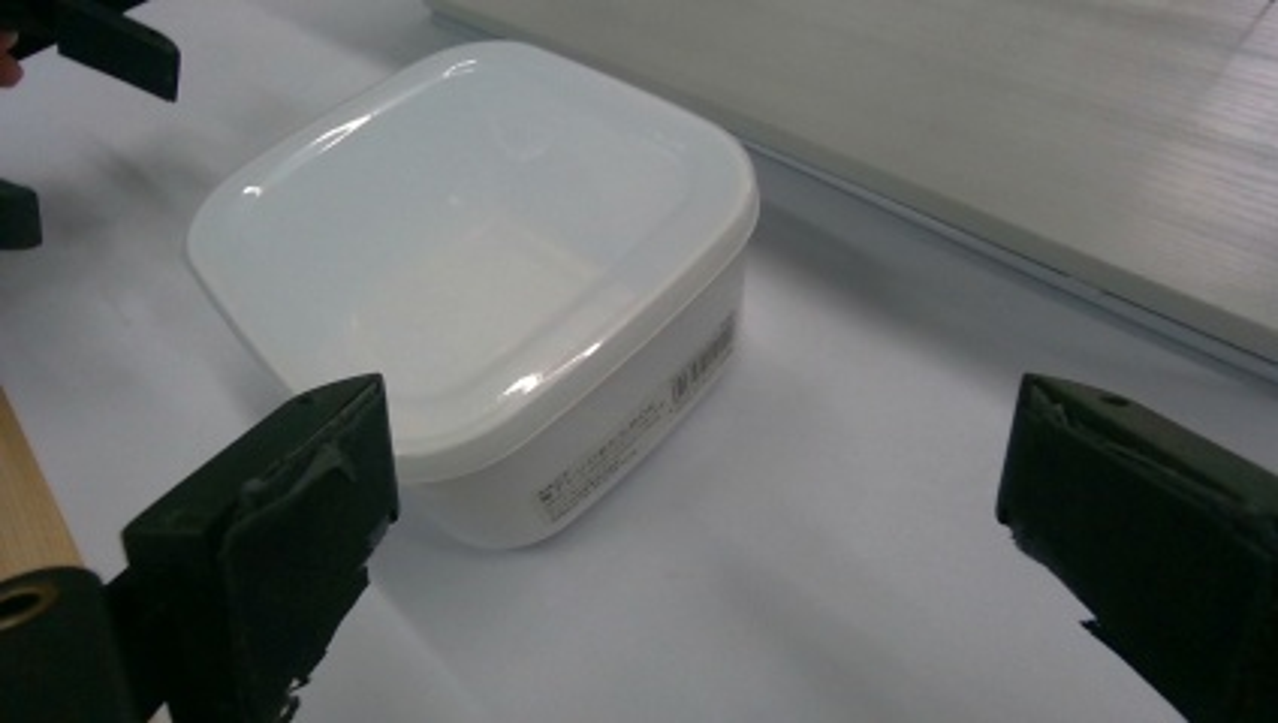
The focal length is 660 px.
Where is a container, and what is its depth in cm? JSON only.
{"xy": [535, 227], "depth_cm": 15.3}
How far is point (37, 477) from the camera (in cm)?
20.9
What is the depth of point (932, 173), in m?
0.210
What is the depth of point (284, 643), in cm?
6.4
